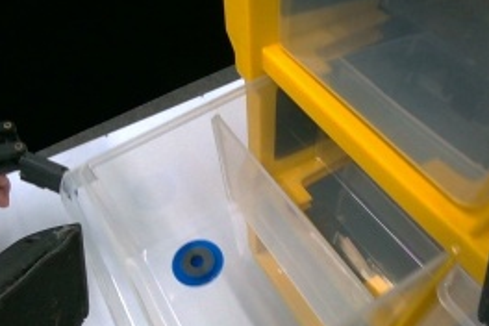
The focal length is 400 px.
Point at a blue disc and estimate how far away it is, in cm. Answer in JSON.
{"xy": [197, 263], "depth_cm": 22.5}
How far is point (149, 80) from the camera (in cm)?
101.3
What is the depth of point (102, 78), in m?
0.949
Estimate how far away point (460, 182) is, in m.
0.125
